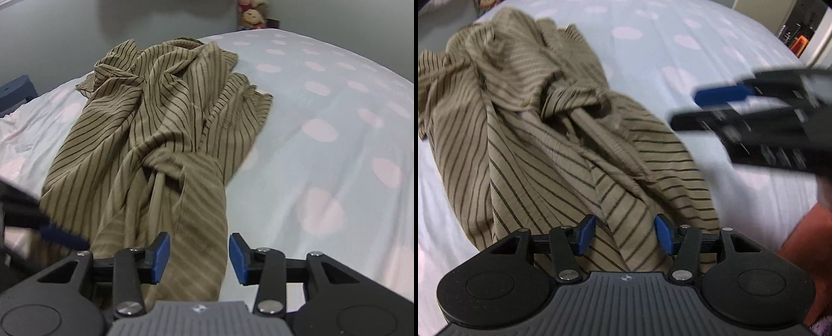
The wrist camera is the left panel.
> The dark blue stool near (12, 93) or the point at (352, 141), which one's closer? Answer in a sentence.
Of the dark blue stool near (12, 93) and the point at (352, 141), the one nearer the lens is the point at (352, 141).
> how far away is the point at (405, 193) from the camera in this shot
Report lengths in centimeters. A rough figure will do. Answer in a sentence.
From the viewpoint of this photo, the point at (405, 193) is 29 centimeters away.
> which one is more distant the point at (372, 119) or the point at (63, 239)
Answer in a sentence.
When the point at (372, 119) and the point at (63, 239) are compared by camera distance, the farther is the point at (372, 119).
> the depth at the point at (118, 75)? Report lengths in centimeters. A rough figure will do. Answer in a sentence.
The point at (118, 75) has a depth from the camera of 40 centimeters.
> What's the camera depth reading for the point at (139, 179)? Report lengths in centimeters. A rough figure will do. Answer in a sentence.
Along the camera's viewing axis, the point at (139, 179) is 26 centimeters out.
